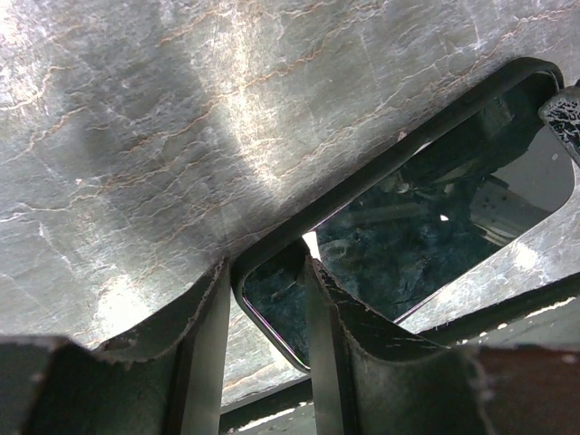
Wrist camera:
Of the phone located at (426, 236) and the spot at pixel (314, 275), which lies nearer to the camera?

spot at pixel (314, 275)

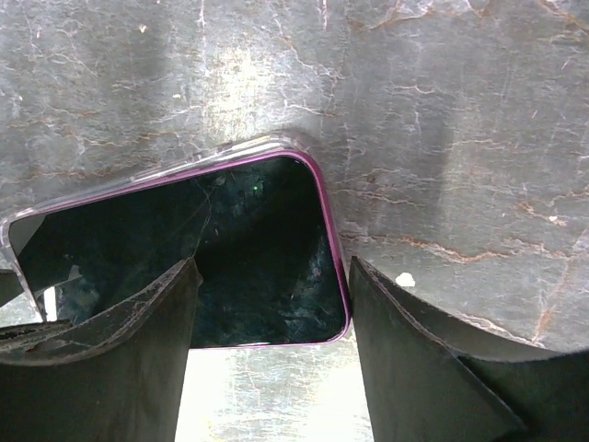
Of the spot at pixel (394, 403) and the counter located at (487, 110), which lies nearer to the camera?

spot at pixel (394, 403)

